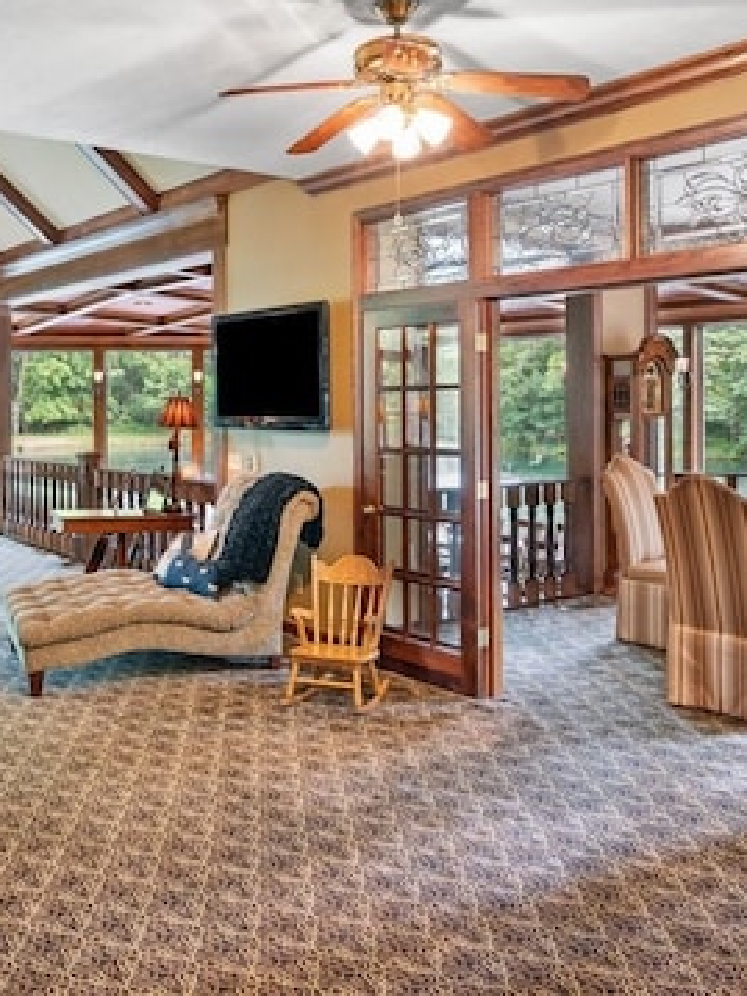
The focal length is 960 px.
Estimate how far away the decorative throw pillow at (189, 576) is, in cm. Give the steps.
Endpoints: (153, 574), (217, 588)
Actual size ≈ 35.6 cm
Size in pixels = √((217 − 153)² + (588 − 574)²) = 66 px
Distance from the camera = focal length × actual size / size in pixels = 960 × 35.6 / 66 = 517.8 cm
